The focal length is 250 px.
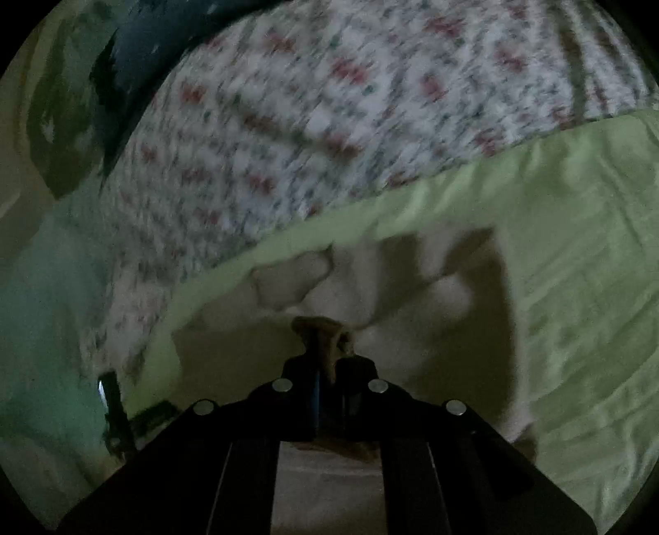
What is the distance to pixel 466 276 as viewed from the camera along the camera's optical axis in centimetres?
19.3

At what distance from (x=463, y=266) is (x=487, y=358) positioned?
84 millimetres

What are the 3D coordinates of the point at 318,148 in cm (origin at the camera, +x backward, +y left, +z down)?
(-31.3, 1.4, -15.9)

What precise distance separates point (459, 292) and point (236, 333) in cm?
28.5

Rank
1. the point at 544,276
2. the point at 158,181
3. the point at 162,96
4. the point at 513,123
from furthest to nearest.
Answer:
the point at 158,181, the point at 162,96, the point at 513,123, the point at 544,276

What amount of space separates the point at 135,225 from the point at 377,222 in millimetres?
526

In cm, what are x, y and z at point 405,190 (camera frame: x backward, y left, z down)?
(-32.3, -10.3, -10.5)

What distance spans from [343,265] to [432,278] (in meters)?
0.115

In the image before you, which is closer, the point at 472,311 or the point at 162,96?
the point at 472,311

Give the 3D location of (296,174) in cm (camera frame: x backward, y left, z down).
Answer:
(-35.3, 4.8, -13.6)

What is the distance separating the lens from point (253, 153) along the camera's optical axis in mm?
331

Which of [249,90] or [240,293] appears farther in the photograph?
[240,293]

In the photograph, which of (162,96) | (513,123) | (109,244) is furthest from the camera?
(109,244)

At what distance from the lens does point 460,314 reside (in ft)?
0.599

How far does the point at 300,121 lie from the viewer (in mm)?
282

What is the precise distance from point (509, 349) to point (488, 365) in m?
0.019

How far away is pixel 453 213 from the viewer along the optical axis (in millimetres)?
263

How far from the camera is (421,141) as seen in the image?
29.3 centimetres

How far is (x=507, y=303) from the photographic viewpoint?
0.151 metres

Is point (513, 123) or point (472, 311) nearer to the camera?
point (472, 311)

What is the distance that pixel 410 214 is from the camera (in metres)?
0.300

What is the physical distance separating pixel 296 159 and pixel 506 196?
0.277 metres

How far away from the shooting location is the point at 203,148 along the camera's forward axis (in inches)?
12.58
